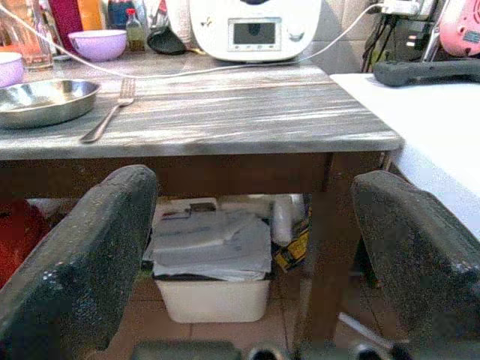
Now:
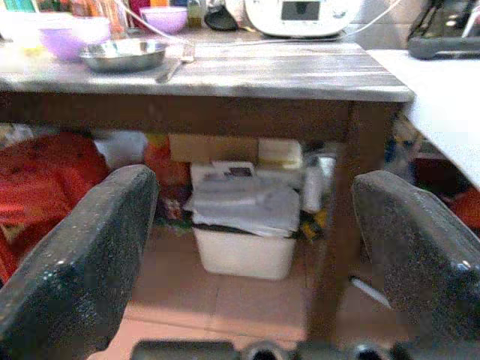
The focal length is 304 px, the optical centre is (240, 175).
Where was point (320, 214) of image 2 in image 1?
[293, 244]
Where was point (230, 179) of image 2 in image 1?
[192, 216]
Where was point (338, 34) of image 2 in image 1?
[297, 57]
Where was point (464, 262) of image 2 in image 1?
on the gripper
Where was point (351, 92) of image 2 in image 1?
[332, 143]
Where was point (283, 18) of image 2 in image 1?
[235, 42]
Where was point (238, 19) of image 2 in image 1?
[186, 40]
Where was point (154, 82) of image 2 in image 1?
[80, 143]
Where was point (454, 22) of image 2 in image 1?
[414, 43]
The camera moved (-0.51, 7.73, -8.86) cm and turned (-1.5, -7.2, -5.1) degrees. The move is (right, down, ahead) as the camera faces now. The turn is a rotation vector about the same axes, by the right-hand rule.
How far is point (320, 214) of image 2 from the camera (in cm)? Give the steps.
Match in image 1: (293, 244)
Lens distortion: small
Without the rotation = (293, 244) rotated by (1.5, 7.2, 5.1) degrees = (327, 244)
Disparity in y = 244 - 214 = 30 px
Pixels from centre = 244 - 175 = 69 px
Depth = (focal length × move down - pixels from centre × move ahead) / disparity = (304 × 7.73 - 69 × (-8.86)) / 30 = (2349.92 - (-611.34)) / 30 = 2961.26 / 30 = 98.7 cm
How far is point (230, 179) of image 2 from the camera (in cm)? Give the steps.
Match in image 1: (192, 216)
Lens distortion: small
Without the rotation = (192, 216) rotated by (1.5, 7.2, 5.1) degrees = (228, 205)
Disparity in y = 205 - 179 = 26 px
Pixels from centre = 205 - 175 = 30 px
Depth = (focal length × move down - pixels from centre × move ahead) / disparity = (304 × 7.73 - 30 × (-8.86)) / 26 = (2349.92 - (-265.8)) / 26 = 2615.72 / 26 = 100.6 cm
